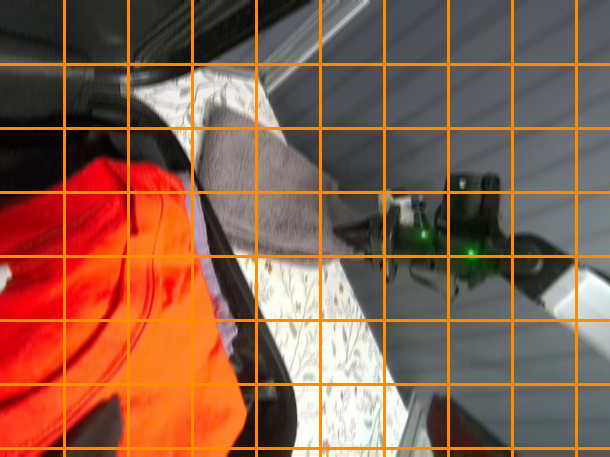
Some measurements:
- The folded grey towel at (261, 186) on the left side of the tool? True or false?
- true
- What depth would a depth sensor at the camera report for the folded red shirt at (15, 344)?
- 14 centimetres
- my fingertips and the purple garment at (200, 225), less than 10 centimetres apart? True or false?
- false
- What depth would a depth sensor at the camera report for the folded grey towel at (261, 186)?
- 48 centimetres
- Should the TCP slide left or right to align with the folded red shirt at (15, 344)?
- left
